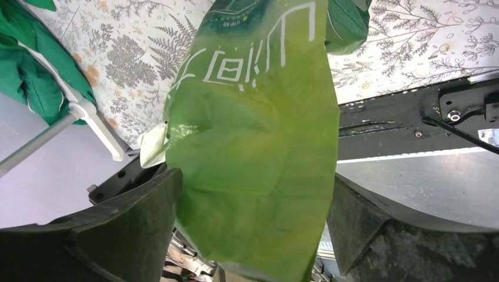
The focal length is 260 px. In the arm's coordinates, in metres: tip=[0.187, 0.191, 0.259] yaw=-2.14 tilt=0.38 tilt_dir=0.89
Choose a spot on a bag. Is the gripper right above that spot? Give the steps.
Bag: at (259, 147)
Going straight down, the gripper lands at: (250, 175)
Offset right in the image: about 0.003 m
Offset up in the image: about 0.022 m
Image right, in the arm's axes = (cos(yaw), sin(yaw)) = (cos(-2.14), sin(-2.14)) = (-0.539, -0.842)
Image up, in the arm's axes = (-sin(yaw), cos(yaw)) = (0.842, -0.539)
Move = offset right * image right + offset up * image up = 0.003 * (-0.539, -0.842) + 0.022 * (0.842, -0.539) = (0.017, -0.014) m
New position = tip + move = (0.187, 0.191) + (0.017, -0.014) = (0.204, 0.177) m
Length of the move = sqrt(0.017^2 + (-0.014)^2) = 0.022 m
Lined up (within 0.02 m)? 0.022 >= 0.02, so no
